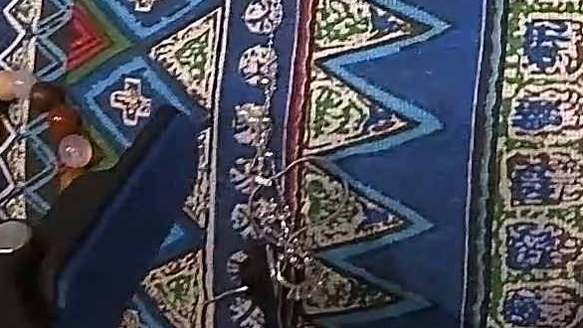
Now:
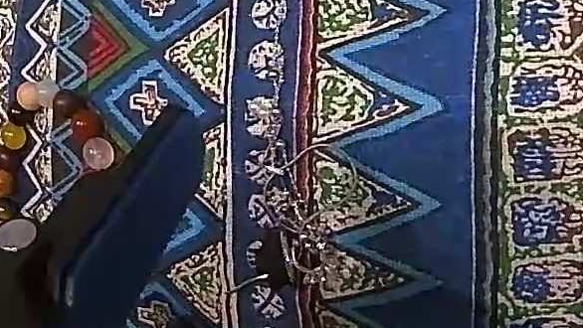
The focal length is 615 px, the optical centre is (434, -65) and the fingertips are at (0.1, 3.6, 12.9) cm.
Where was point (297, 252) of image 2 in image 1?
[282, 266]
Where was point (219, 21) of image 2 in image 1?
[210, 21]
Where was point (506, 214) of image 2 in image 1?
[501, 237]
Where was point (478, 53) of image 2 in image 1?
[481, 72]
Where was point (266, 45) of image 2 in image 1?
[258, 50]
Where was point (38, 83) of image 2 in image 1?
[14, 73]
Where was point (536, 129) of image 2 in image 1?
[536, 153]
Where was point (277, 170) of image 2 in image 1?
[264, 181]
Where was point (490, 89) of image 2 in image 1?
[492, 111]
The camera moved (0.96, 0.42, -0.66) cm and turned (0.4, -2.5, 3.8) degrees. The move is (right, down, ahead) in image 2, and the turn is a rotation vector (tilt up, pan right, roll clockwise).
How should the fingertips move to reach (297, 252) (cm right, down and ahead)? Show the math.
In image 1: (282, 266)
Lens distortion: large, but it mostly cancels out here
With the camera's turn undone = (282, 266) rotated by (-0.4, 2.5, -3.8) degrees = (332, 277)
Shift in x = 332 - 297 = 35 px
Pixels from centre = 332 - 434 = -102 px
Depth = (focal length * move right - pixels from centre * move ahead) / shift = (615 * 0.96 - (-102) * (-0.66)) / 35 = (590.4 - 67.32) / 35 = 523.08 / 35 = 14.9 cm
Right of the camera ~ -3.7 cm
Down from the camera ~ 8.7 cm
From the fingertips = (right, down, depth) - fingertips = (-3.7, 8.7, 14.9) - (0.1, 3.6, 12.9) = (-3.8, 5.1, 2.0) cm
Between the fingers? no
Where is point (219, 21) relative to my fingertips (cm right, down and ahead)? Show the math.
In image 1: (210, 21)
Lens distortion: large, but it mostly cancels out here
With the camera's turn undone = (210, 21) rotated by (-0.4, 2.5, -3.8) degrees = (246, 38)
Shift in x = 246 - 219 = 27 px
Pixels from centre = 246 - 434 = -188 px
Depth = (focal length * move right - pixels from centre * move ahead) / shift = (615 * 0.96 - (-188) * (-0.66)) / 27 = (590.4 - 124.08) / 27 = 466.32 / 27 = 17.3 cm
Right of the camera ~ -6.4 cm
Down from the camera ~ 2.5 cm
From the fingertips = (right, down, depth) - fingertips = (-6.4, 2.5, 17.3) - (0.1, 3.6, 12.9) = (-6.5, -1.1, 4.4) cm
Between the fingers? no
